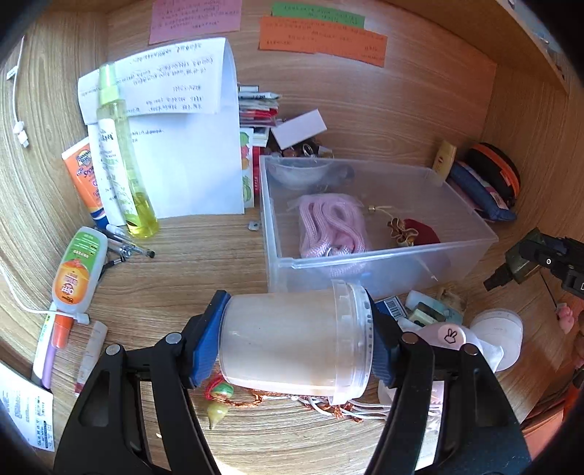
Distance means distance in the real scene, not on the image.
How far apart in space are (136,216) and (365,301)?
10.14 inches

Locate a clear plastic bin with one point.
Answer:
(471, 249)

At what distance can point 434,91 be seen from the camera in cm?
30.6

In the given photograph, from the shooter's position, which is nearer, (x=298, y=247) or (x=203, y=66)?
(x=203, y=66)

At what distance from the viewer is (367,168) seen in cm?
27.3

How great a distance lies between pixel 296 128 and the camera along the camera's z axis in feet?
0.923

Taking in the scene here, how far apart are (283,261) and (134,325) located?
0.161 metres

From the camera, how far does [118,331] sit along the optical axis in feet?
0.497

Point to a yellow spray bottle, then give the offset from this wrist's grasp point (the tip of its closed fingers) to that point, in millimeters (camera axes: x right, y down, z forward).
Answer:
(122,156), offset (-177, -117, 42)

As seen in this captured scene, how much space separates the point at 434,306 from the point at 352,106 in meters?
0.331

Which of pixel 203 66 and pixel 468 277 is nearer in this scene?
pixel 203 66

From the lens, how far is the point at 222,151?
23.1 centimetres

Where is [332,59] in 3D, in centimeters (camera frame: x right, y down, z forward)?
(6.3, -28.1, 27.0)

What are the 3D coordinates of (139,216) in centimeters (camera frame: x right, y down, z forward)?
(-18.4, -2.4, 22.3)

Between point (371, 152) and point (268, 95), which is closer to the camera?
point (268, 95)

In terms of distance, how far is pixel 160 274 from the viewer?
0.208m

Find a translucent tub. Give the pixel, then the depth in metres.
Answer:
(292,341), 0.089 metres

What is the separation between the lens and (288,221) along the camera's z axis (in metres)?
0.279

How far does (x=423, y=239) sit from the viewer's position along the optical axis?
0.829 ft

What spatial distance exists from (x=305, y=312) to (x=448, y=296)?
195 millimetres

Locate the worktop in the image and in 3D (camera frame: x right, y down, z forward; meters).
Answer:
(190, 270), at (-0.107, 0.036, 0.217)
